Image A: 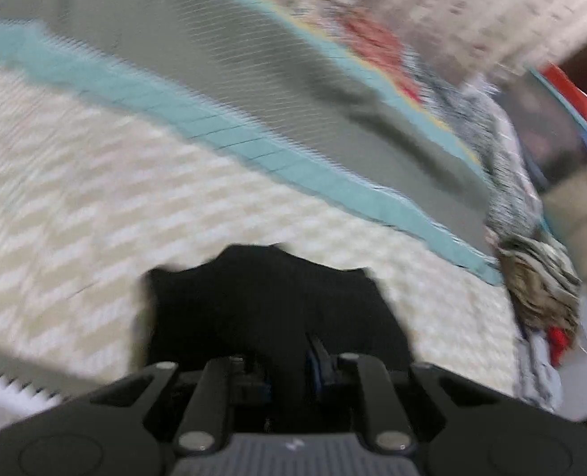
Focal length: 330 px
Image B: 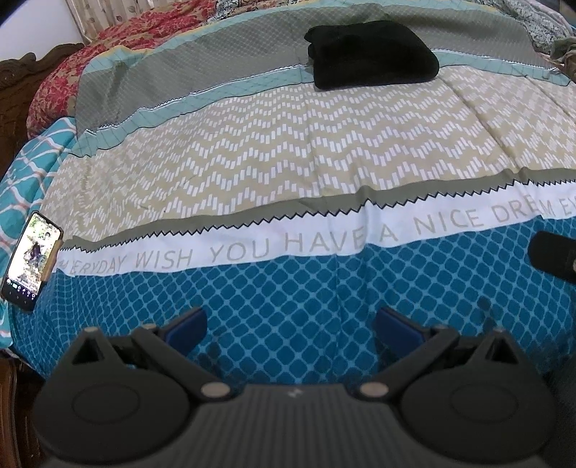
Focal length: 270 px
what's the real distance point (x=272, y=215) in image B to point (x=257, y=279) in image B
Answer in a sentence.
It comes to 0.063m.

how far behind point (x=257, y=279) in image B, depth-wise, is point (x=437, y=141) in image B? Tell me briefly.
Just about 0.043m.

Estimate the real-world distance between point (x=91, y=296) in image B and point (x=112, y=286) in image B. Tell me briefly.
Close to 0.034m.

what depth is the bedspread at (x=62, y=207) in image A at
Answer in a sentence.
It's 0.211m away.

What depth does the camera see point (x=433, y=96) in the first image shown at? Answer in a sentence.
Its depth is about 0.880m.

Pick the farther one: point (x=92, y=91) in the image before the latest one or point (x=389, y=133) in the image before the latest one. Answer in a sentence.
I think point (x=389, y=133) in the image before the latest one.

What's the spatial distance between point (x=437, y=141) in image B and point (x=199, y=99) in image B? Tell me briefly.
Just about 0.416m.

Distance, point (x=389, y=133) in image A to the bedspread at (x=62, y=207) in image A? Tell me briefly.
approx 0.559m

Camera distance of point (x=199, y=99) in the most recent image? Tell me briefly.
About 0.429m from the camera.

